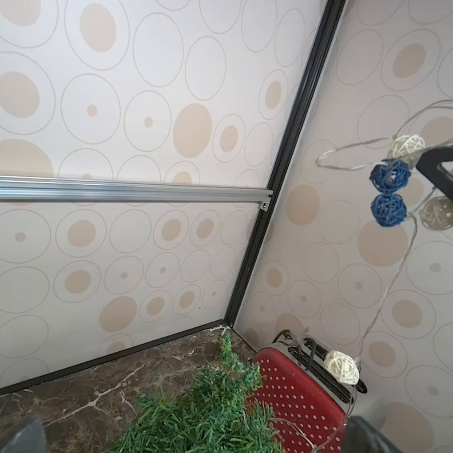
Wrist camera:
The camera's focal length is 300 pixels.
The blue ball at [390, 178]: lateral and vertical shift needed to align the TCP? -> 171 mm to the right and 32 mm up, then it's aligned.
